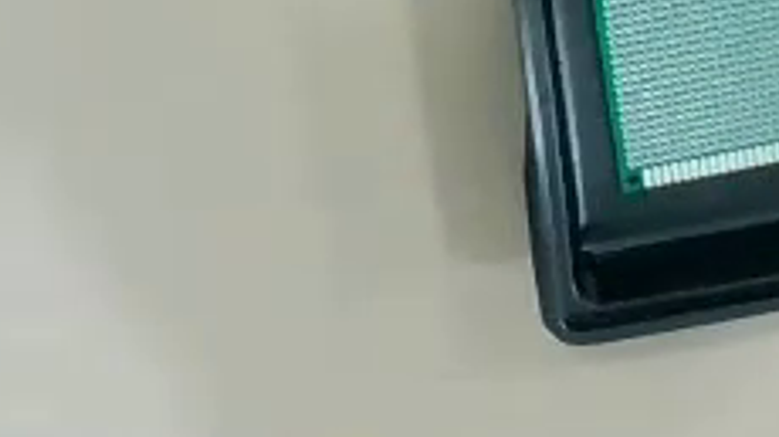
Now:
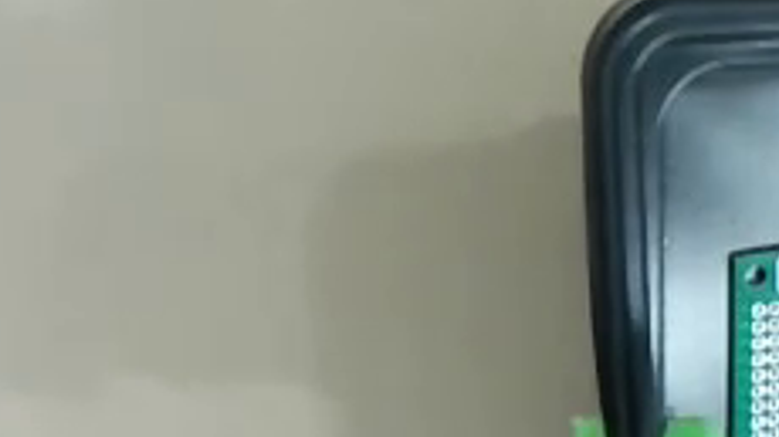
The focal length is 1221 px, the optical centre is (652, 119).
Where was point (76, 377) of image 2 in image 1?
out of view
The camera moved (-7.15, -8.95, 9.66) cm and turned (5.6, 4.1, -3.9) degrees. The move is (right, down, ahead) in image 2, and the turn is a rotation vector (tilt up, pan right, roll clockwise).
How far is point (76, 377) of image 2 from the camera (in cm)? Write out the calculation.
Match in image 1: out of view, so can't triangulate
Depth by eye ~ 15.9 cm
